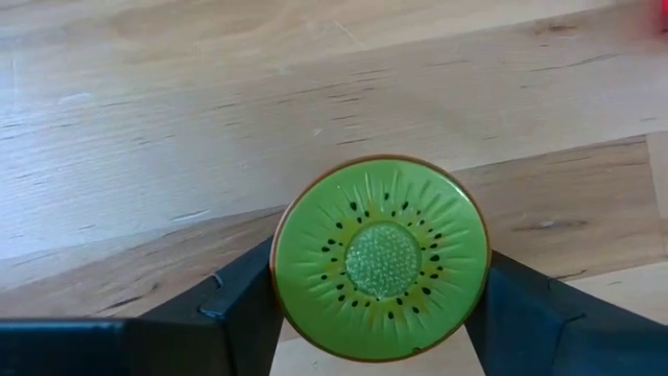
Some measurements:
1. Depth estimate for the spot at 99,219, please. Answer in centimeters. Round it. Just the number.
10
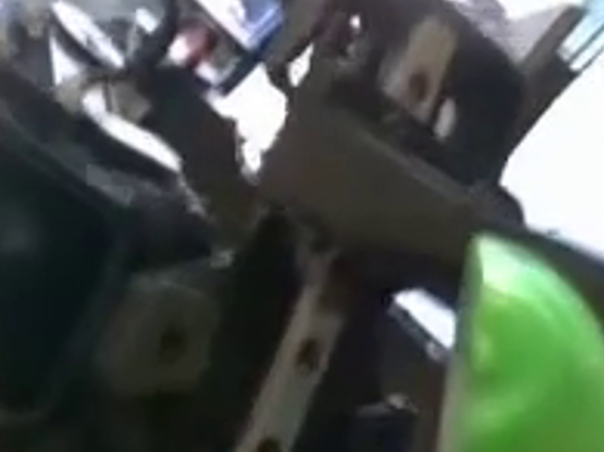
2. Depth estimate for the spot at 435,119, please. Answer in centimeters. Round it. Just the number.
22
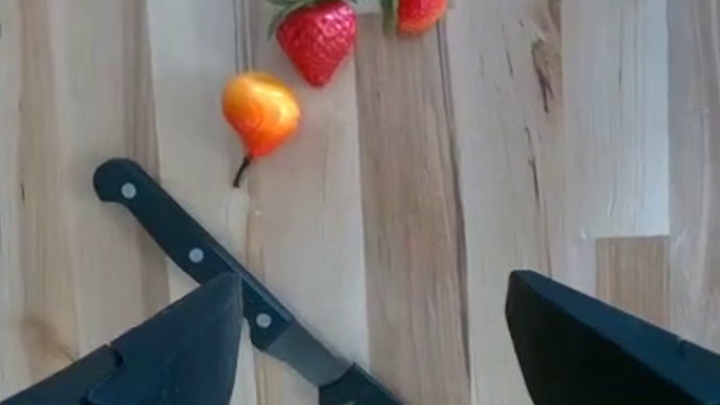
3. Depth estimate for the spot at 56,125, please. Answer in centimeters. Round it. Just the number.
24
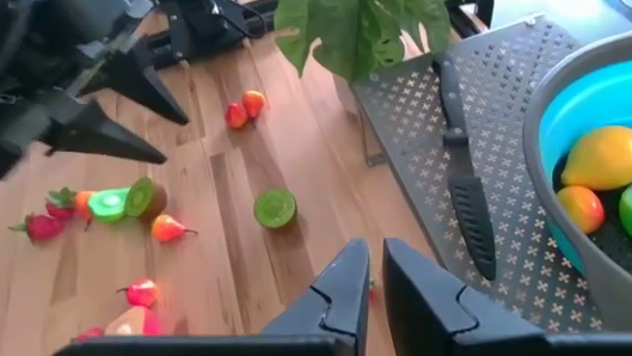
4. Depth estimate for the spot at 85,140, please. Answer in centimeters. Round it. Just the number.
29
